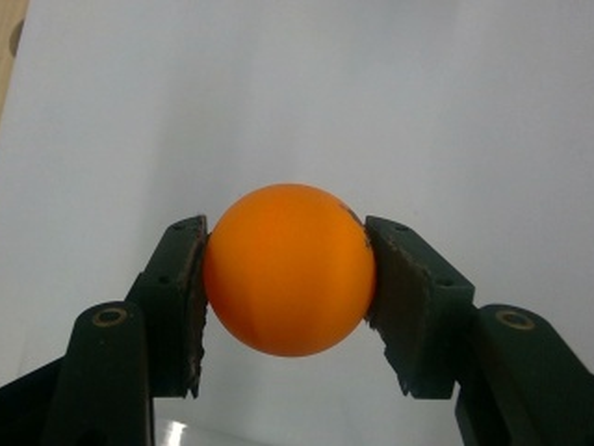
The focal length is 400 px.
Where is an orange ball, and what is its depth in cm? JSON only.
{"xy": [290, 270], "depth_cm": 7.6}
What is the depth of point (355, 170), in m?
0.294
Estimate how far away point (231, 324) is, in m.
0.082
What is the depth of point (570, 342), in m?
0.248
